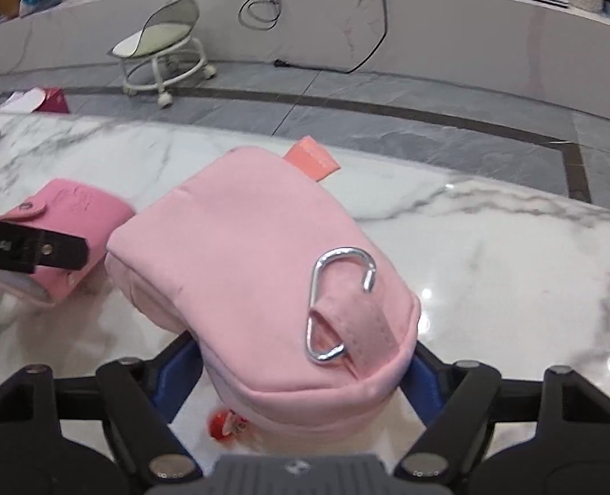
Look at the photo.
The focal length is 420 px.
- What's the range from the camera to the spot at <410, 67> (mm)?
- about 1197mm
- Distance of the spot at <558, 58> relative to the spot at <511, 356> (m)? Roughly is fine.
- about 1.16m
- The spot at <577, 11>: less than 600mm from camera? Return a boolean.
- false
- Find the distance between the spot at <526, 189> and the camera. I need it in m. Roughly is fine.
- about 0.28m
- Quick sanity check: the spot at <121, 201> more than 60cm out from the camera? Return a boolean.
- false
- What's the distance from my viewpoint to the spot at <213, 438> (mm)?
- about 180mm
